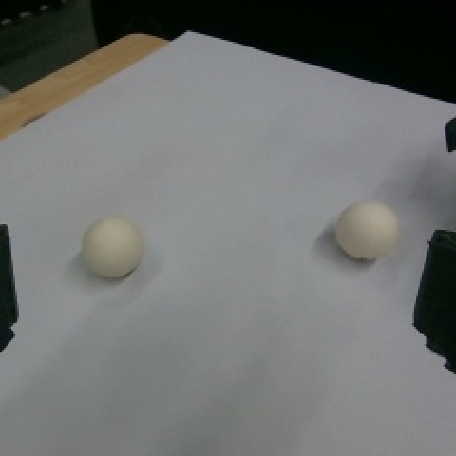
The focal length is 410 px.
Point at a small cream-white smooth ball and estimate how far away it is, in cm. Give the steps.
Location: (367, 219)
Edge pixels: (366, 202), (366, 259)
Apparent size = 259 - 202 = 57 px
Real size: about 3.7 cm
Distance = focal length * real size / apparent size = 410 * 3.7 / 57 = 26.6 cm
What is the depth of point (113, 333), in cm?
25.3
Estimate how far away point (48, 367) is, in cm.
23.8
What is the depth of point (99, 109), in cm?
42.7
